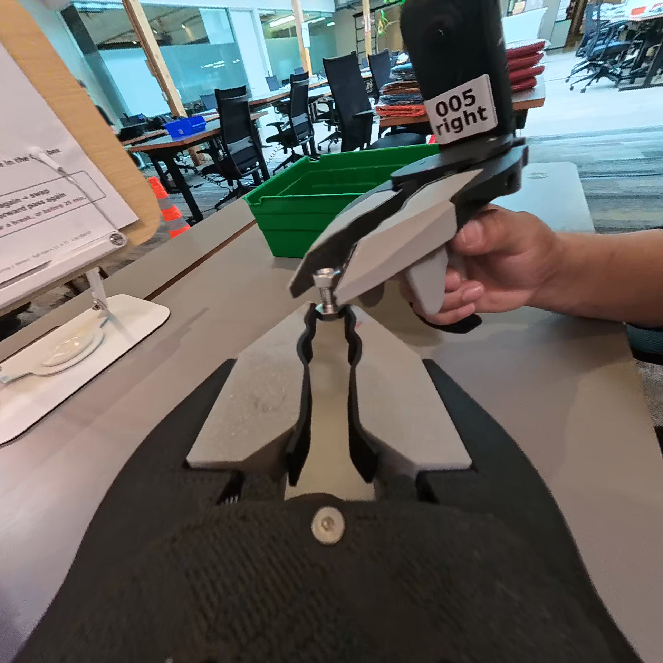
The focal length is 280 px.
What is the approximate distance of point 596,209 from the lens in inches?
73.81

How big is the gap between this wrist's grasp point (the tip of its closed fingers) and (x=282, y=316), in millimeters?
212

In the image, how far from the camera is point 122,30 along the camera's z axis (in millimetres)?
4971

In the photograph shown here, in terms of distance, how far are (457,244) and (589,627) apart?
142 mm

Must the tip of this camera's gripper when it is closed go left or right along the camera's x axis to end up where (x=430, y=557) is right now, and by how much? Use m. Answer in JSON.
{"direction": "right", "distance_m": 0.017}

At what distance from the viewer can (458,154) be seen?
0.546 feet

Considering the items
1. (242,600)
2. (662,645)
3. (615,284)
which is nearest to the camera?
(242,600)

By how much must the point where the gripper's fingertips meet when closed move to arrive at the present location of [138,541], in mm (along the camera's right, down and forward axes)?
(-35, 53, -102)

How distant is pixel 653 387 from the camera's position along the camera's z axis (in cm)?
96.5

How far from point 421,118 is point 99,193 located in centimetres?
159.3

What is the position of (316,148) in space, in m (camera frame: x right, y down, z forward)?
(-0.247, -2.941, 4.465)

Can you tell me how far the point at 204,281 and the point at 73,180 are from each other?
200mm

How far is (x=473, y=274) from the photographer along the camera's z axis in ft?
0.683

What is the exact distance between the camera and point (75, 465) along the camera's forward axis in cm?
24.9

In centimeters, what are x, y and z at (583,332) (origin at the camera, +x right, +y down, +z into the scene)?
(23.6, 0.1, 26.1)

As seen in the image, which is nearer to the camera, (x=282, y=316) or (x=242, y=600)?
(x=242, y=600)

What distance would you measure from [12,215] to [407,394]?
368 millimetres

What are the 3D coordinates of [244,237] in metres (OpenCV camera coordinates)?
(-0.176, -0.190, 0.564)

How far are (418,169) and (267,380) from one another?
6.41 inches

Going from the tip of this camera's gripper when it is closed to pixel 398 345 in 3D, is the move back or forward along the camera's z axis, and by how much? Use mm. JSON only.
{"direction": "back", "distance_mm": 50}

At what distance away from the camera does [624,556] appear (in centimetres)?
15.1

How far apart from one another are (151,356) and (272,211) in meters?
0.253

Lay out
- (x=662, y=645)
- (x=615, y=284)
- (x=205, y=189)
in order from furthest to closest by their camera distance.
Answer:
(x=205, y=189)
(x=615, y=284)
(x=662, y=645)

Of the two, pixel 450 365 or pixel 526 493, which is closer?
pixel 526 493

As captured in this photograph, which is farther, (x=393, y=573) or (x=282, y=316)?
(x=282, y=316)

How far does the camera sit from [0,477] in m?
0.253

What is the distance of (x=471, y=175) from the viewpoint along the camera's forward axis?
0.135m
